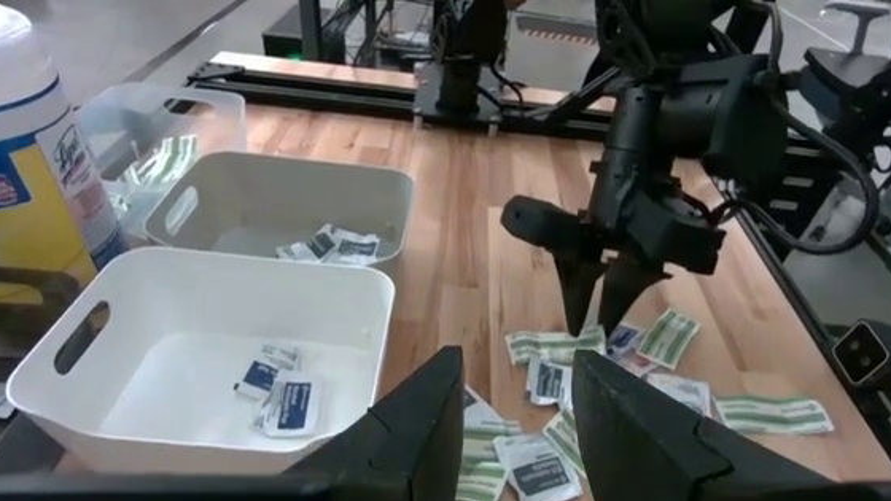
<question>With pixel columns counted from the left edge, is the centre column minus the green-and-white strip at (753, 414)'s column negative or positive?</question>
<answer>negative</answer>
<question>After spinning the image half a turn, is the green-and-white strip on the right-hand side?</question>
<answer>no</answer>
